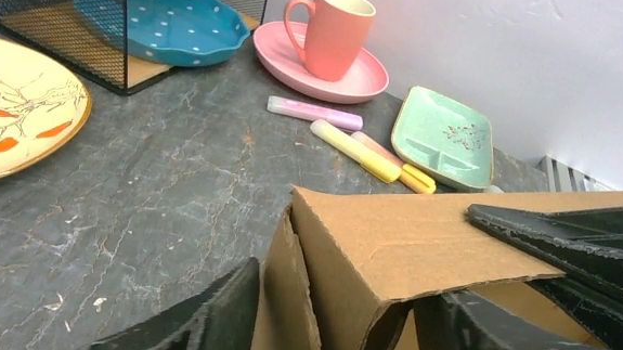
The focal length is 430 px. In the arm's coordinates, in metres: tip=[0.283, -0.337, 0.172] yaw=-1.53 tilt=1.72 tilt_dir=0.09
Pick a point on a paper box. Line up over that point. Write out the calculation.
Paper box: pixel (420, 240)
Going straight down, the gripper lands at: (335, 266)
Gap right in the picture ≈ 0.019 m
Gap up in the picture ≈ -0.009 m (as if seen from straight overhead; perspective puts the point's pixel above the landing spot)
Picture right, in the arm's axes = (cos(yaw), sin(yaw)) = (cos(-1.53), sin(-1.53)) = (0.041, -0.999)
Picture up, in the arm's axes = (-sin(yaw), cos(yaw)) = (0.999, 0.041)
Move = gap right · picture right + gap up · picture up = 0.019 · (0.041, -0.999) + (-0.009) · (0.999, 0.041) = (-0.008, -0.019) m
New position = tip + move = (0.283, -0.337) + (-0.008, -0.019) = (0.275, -0.356) m
Length of the move = √((-0.008)² + (-0.019)²) = 0.021 m
Already lined up (within 0.02 m)? 0.021 ≥ 0.02, so no
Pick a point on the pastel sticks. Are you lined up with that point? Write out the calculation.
Pastel sticks: pixel (357, 153)
Going straight down, the gripper lands at: (335, 266)
Gap right in the picture ≈ 0.065 m
Gap up in the picture ≈ 0.307 m
Picture right, in the arm's axes = (cos(yaw), sin(yaw)) = (cos(-1.53), sin(-1.53)) = (0.041, -0.999)
Picture up, in the arm's axes = (-sin(yaw), cos(yaw)) = (0.999, 0.041)
Move = gap right · picture right + gap up · picture up = 0.065 · (0.041, -0.999) + 0.307 · (0.999, 0.041) = (0.309, -0.052) m
New position = tip + move = (0.283, -0.337) + (0.309, -0.052) = (0.592, -0.389) m
Length of the move = √(0.309² + (-0.052)²) = 0.313 m
Lined up (within 0.02 m)? 0.313 ≥ 0.02, so no
